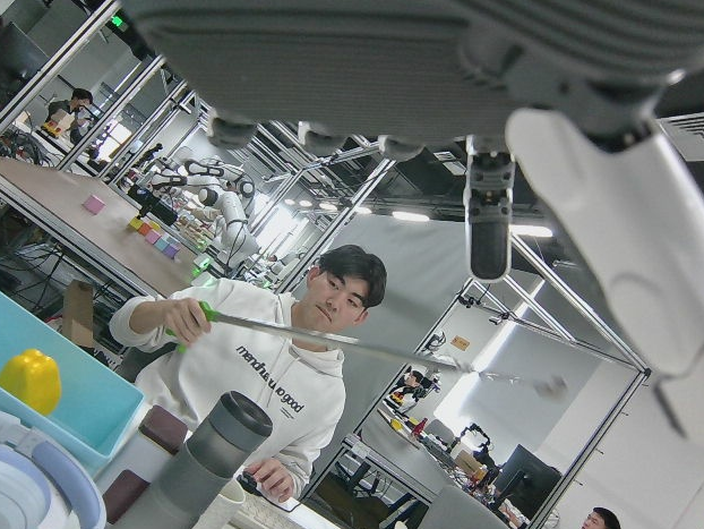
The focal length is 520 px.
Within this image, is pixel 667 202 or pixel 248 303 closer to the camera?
pixel 667 202

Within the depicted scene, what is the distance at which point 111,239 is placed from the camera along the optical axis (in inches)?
89.46

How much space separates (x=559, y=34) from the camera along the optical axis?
0.065 metres

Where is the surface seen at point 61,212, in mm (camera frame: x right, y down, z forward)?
(-1142, -205, 2058)

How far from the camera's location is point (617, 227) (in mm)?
76

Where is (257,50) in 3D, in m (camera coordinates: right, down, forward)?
(-0.015, -0.033, 0.081)

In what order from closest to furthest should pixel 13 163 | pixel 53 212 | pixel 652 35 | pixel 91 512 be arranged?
pixel 652 35 < pixel 91 512 < pixel 53 212 < pixel 13 163

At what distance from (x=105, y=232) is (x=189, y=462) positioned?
1.967 meters

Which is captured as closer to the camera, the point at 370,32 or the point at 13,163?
the point at 370,32

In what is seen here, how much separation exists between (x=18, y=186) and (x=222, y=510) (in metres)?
1.691

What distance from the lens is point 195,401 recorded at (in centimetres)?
119.1

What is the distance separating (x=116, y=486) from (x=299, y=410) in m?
0.637

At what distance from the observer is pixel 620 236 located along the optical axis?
0.076 metres

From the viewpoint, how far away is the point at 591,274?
0.084 metres

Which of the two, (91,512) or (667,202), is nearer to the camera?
(667,202)

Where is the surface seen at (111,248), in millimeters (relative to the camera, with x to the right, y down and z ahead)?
(-968, -64, 2108)

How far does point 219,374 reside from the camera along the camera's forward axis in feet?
3.973

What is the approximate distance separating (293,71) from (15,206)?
2.142 m

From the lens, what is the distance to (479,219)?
0.610 ft

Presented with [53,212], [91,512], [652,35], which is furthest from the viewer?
[53,212]

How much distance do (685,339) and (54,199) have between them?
246.7cm

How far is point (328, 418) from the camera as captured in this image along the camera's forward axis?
4.249ft

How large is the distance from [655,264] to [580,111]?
2.4cm
